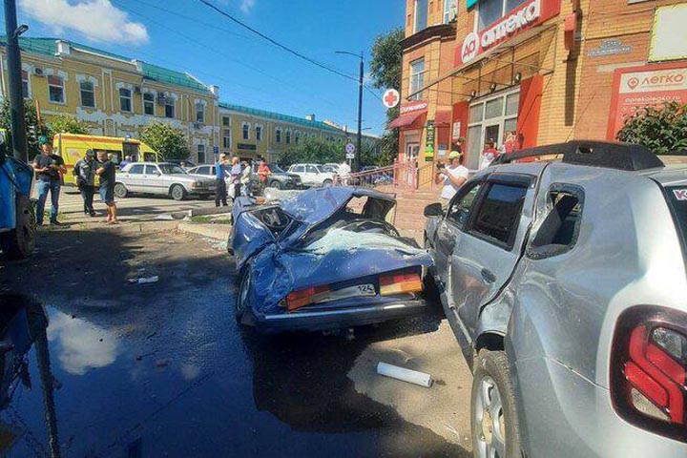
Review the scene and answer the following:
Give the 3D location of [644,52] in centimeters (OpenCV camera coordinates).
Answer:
(590, -347, 772)

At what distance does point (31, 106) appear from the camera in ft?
71.7

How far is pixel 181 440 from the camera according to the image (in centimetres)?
238

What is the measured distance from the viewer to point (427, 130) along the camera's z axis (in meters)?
15.5

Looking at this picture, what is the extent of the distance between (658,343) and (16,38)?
12.1 metres

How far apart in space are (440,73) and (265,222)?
13640 millimetres

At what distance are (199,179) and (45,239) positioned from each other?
9297 mm

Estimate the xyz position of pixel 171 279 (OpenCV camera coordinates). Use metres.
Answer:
(-2.45, 0.71, 5.62)

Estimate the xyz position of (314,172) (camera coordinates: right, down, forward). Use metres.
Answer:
(-1.94, -3.79, 26.33)

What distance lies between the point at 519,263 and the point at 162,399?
255 centimetres

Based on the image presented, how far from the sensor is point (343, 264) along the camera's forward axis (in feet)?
11.1

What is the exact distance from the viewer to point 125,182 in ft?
56.4

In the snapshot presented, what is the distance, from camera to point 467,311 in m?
2.71

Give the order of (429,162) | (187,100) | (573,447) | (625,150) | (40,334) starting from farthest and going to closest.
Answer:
1. (187,100)
2. (429,162)
3. (40,334)
4. (625,150)
5. (573,447)

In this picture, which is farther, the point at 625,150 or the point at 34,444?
the point at 34,444

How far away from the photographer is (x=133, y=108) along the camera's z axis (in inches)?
1188

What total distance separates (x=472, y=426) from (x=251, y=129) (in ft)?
144

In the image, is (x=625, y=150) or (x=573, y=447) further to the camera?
(x=625, y=150)

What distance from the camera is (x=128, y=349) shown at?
11.6 ft

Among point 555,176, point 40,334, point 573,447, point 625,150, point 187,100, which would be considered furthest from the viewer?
point 187,100

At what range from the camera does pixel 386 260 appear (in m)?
3.48

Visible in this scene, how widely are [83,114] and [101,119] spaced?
1.22 meters

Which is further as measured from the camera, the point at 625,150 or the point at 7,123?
the point at 7,123
